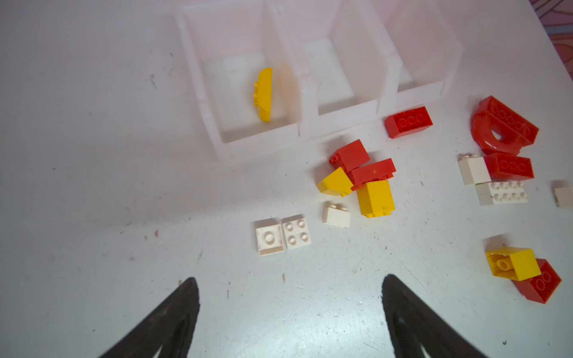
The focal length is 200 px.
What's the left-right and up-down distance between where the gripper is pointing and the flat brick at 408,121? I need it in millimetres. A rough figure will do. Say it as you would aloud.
one hundred ninety millimetres to the right, eighteen millimetres up

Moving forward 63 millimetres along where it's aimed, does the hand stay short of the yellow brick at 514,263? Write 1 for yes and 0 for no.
1

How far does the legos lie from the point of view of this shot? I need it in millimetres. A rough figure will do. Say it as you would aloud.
two hundred sixty-four millimetres

